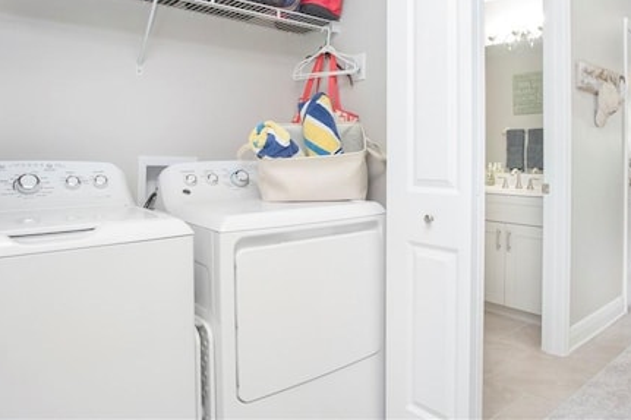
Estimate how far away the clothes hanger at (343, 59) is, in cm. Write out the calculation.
Edges: (292, 70), (366, 70)
Physical size ≈ 32.4 cm
Apparent size = 366 - 292 = 74 px
Focal length ≈ 480 px
Distance from the camera = focal length * physical size / apparent size = 480 * 32.4 / 74 = 210.2 cm
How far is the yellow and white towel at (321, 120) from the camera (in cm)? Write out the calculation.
Edges: (317, 92), (332, 155)
Physical size ≈ 24.0 cm
Apparent size = sqrt((332 - 317)^2 + (155 - 92)^2) = 65 px
Distance from the camera = focal length * physical size / apparent size = 480 * 24.0 / 65 = 177.2 cm
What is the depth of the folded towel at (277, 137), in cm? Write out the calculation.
Edges: (248, 143), (297, 143)
Physical size ≈ 17.3 cm
Apparent size = 297 - 248 = 49 px
Distance from the camera = focal length * physical size / apparent size = 480 * 17.3 / 49 = 169.5 cm
